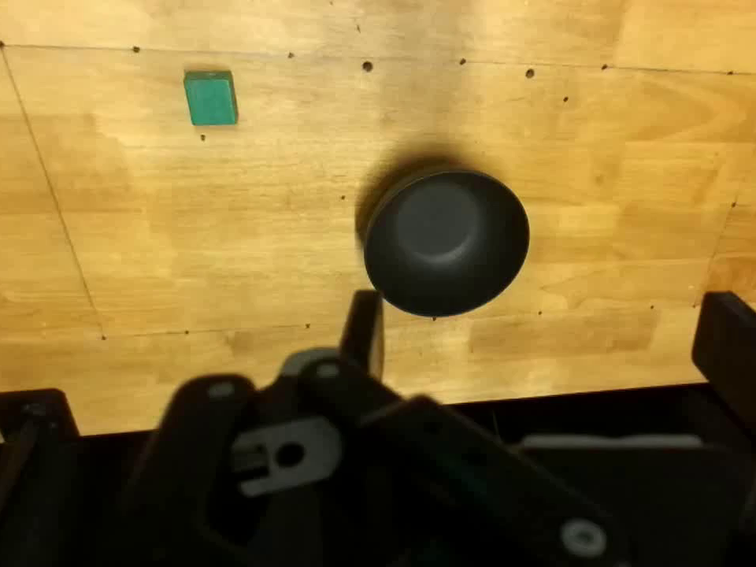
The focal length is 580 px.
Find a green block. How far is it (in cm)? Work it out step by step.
Location: (211, 99)
Opposite edges: (209, 70), (211, 126)
Size in the image = sqrt((211 - 209)**2 + (126 - 70)**2) = 56 px
Actual size ~ 4.1 cm
Depth = focal length * actual size / size in the image = 580 * 4.1 / 56 = 42.5 cm
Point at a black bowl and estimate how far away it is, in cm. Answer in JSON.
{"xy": [446, 244], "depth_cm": 53.6}
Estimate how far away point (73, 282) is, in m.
0.505
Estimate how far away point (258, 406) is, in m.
0.108
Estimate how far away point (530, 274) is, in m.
0.581
